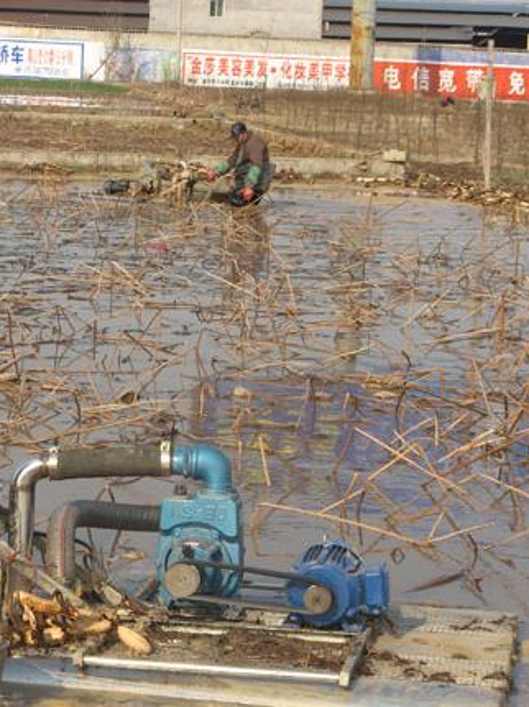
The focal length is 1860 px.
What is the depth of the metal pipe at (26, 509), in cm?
584.0
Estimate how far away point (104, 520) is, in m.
5.945
